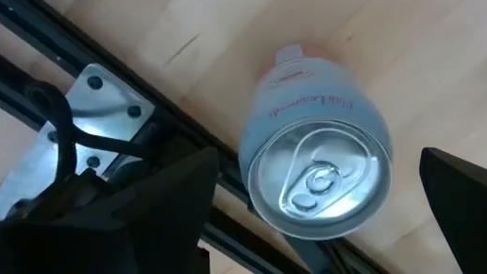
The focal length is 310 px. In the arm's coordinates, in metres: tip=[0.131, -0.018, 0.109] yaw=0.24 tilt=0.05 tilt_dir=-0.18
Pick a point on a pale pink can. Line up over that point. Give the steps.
Pale pink can: pixel (315, 165)
Spot straight below the gripper: (315, 159)
Error right in the picture ≈ 0.000 m
Error up in the picture ≈ -0.003 m
Picture right, in the arm's axes = (cos(yaw), sin(yaw)) = (cos(0.24), sin(0.24)) = (0.971, 0.238)
Picture up, in the arm's axes = (-sin(yaw), cos(yaw)) = (-0.238, 0.971)
Move = error right * picture right + error up * picture up = 0.000 * (0.971, 0.238) + (-0.003) * (-0.238, 0.971) = (0.001, -0.003) m
New position = tip + move = (0.131, -0.018) + (0.001, -0.003) = (0.132, -0.021) m
Distance to move = sqrt(0.001^2 + (-0.003)^2) = 0.003 m
Lined up to begin with (within 0.02 m)? 0.003 < 0.02, so yes
